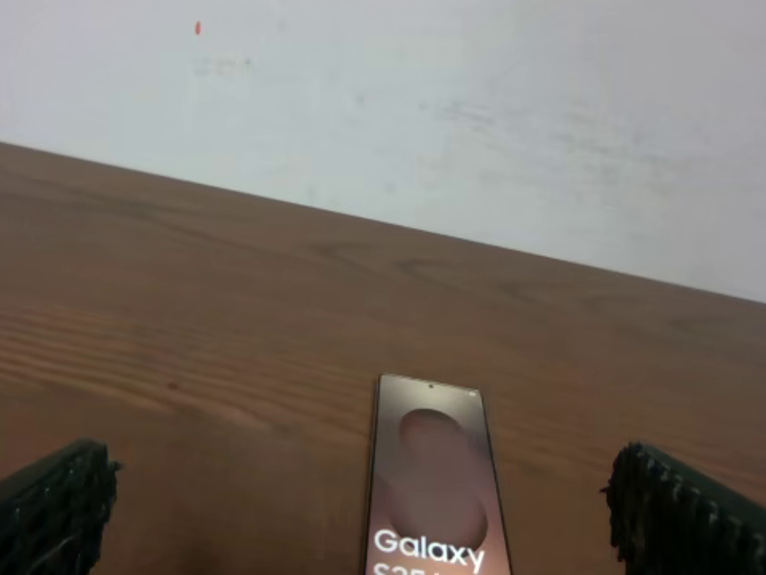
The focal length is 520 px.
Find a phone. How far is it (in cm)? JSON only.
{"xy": [436, 526], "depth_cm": 27.1}
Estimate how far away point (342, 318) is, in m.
0.43
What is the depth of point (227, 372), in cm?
34.8
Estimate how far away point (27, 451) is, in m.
0.27
